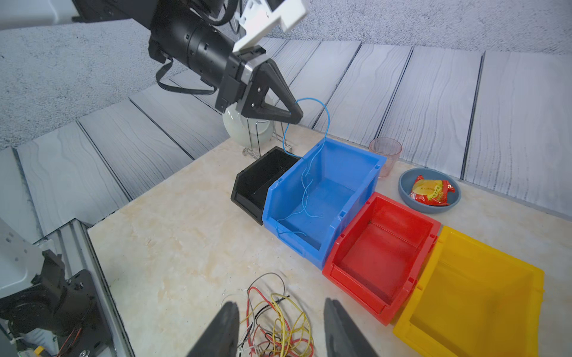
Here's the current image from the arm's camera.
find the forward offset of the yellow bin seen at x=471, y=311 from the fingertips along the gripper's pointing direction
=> It's 0.141 metres.
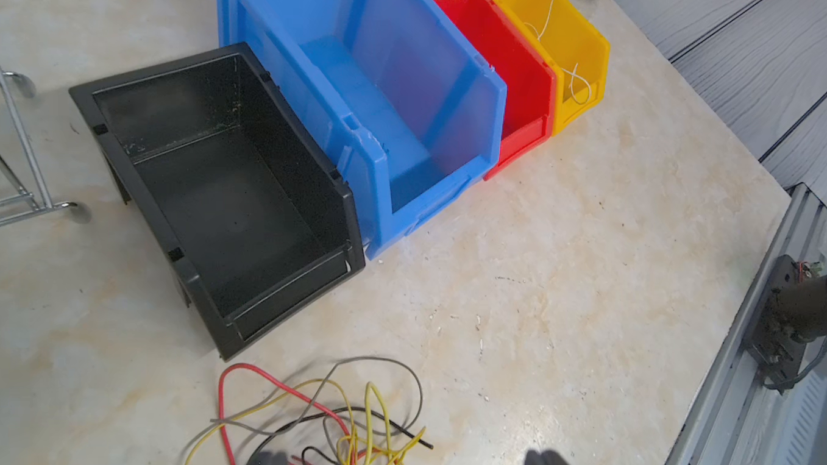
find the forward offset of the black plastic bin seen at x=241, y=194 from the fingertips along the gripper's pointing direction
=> It's 0.247 metres.
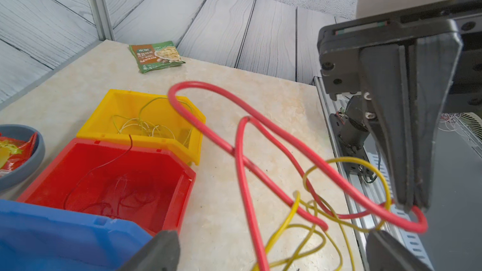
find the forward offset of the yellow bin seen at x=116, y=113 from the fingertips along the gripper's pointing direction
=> It's 0.299 metres.
